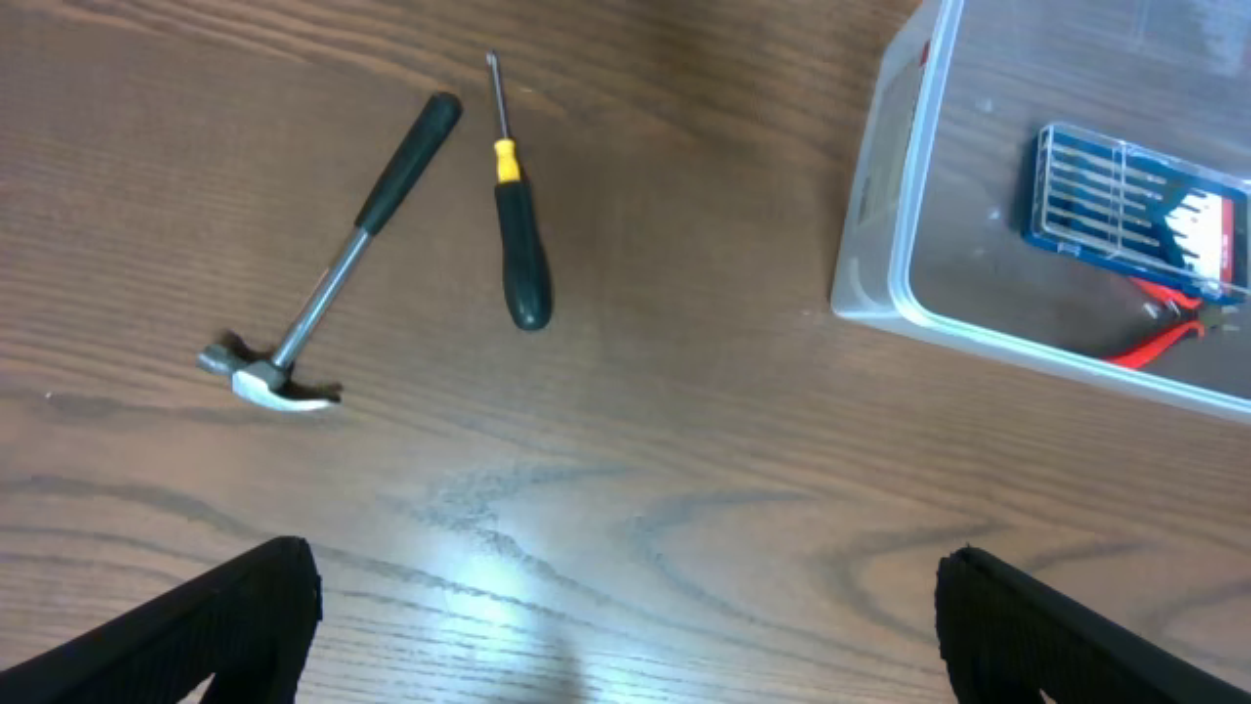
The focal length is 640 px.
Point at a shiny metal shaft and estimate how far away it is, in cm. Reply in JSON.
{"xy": [319, 302], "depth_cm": 32.6}
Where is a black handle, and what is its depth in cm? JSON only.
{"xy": [440, 114], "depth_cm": 32.9}
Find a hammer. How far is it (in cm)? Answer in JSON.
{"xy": [258, 372], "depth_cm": 31.3}
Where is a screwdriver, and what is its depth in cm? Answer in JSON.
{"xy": [528, 276], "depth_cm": 32.5}
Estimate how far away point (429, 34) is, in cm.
33.7
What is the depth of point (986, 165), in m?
0.363
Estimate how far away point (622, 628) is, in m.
0.337
